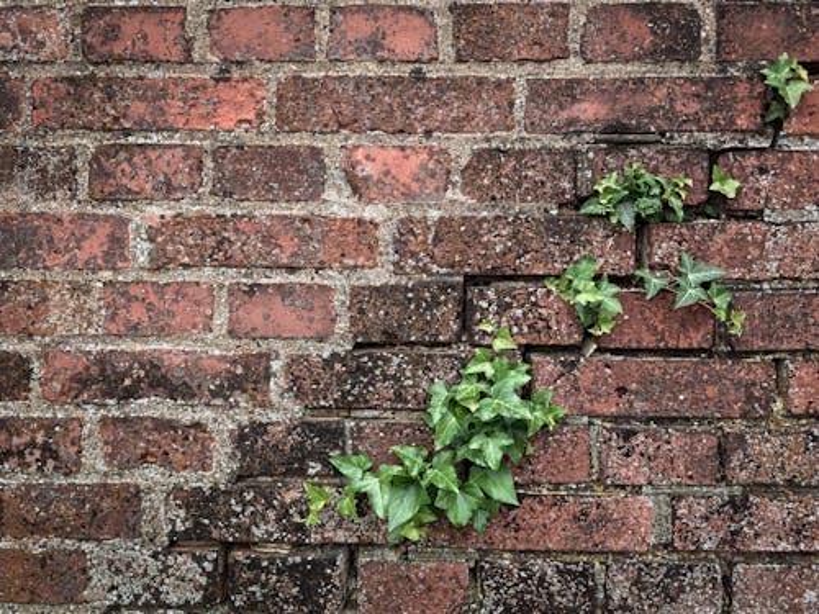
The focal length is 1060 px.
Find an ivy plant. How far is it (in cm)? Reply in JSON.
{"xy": [457, 454], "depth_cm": 93.8}
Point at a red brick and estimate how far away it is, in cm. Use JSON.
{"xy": [508, 244], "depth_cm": 96.2}
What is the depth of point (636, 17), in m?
0.962
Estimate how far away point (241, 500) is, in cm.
96.7
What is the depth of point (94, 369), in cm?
97.3
